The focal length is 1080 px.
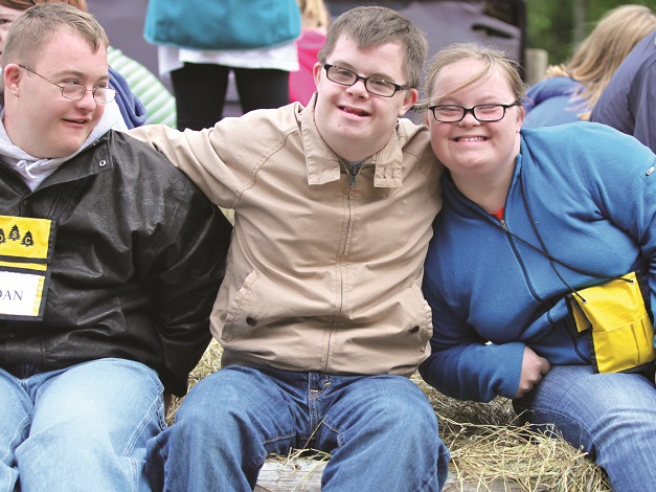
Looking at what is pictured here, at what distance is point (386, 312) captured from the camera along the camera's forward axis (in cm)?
254

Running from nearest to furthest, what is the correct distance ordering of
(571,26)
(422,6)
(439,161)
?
(439,161) → (422,6) → (571,26)

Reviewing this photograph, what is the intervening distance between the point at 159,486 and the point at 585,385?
3.31ft

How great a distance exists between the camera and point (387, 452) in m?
2.24

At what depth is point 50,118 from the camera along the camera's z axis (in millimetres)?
2444

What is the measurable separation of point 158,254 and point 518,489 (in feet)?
3.29

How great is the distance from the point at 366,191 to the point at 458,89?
1.06 feet

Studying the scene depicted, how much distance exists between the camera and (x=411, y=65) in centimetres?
253

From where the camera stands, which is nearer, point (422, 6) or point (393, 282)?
point (393, 282)

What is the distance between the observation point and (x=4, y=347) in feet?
8.20

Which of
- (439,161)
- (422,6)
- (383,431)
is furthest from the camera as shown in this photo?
(422,6)

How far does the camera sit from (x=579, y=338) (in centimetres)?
264

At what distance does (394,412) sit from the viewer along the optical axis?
7.57 feet

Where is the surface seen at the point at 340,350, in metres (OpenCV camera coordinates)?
(0.03, 0.24, 2.50)

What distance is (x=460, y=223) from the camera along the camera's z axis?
8.74ft

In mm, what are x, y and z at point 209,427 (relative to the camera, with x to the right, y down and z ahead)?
(-247, 379, 2257)

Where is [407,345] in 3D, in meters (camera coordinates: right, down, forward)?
(0.19, 0.24, 2.60)

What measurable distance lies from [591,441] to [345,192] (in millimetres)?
808

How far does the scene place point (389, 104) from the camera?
249 cm

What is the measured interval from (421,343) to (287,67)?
1490mm

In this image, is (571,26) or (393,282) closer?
(393,282)

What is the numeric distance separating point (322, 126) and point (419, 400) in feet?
2.20
